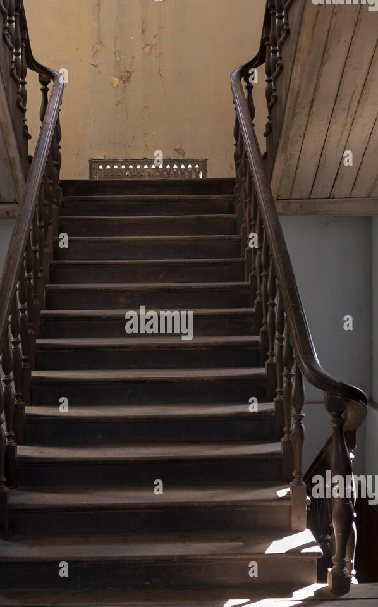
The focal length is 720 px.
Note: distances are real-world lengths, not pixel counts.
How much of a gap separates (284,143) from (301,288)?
1527mm

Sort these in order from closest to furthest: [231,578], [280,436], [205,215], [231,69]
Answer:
1. [231,578]
2. [280,436]
3. [205,215]
4. [231,69]

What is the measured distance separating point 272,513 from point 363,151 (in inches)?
99.0

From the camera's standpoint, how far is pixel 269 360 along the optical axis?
12.5 feet

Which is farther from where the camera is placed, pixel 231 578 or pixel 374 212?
pixel 374 212

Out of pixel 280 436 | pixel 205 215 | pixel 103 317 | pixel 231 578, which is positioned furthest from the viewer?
pixel 205 215

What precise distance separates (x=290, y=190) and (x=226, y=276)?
2.61ft

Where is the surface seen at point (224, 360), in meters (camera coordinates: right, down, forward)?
(0.20, 0.32, 4.06)

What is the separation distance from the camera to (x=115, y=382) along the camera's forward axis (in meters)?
3.77

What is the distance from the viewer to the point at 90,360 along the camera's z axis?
13.2 feet

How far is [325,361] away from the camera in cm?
575

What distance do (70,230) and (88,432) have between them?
6.01 feet

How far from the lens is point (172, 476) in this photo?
3.37 m

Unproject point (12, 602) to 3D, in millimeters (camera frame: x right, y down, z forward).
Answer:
(-678, 1152, 2685)

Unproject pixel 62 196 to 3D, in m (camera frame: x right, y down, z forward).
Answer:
(-0.91, -0.76, 5.18)

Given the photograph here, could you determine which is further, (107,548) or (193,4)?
(193,4)

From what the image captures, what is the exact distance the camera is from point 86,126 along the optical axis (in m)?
7.04

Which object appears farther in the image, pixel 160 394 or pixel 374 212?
pixel 374 212

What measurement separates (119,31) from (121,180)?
2.40 meters

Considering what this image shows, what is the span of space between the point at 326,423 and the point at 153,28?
13.4 feet

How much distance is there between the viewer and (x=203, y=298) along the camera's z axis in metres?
4.46

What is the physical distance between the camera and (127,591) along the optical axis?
9.23 ft

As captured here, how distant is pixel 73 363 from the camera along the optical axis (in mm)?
4017
